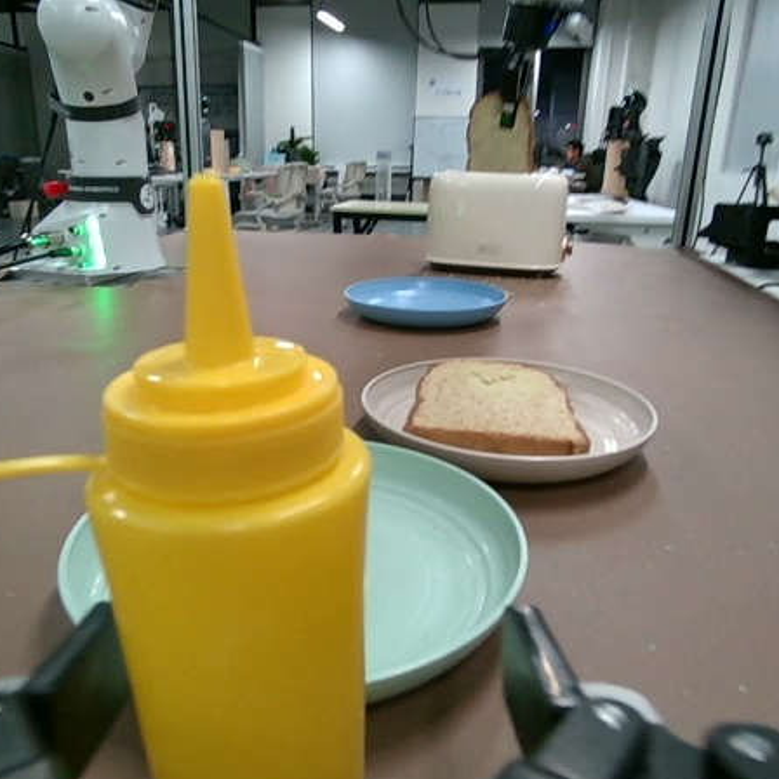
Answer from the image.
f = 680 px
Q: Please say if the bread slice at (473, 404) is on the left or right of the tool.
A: Confirmed: right.
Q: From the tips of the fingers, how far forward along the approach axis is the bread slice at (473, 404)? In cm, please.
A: 30.5cm.
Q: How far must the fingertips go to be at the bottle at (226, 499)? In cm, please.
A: 8.5cm, roughly.
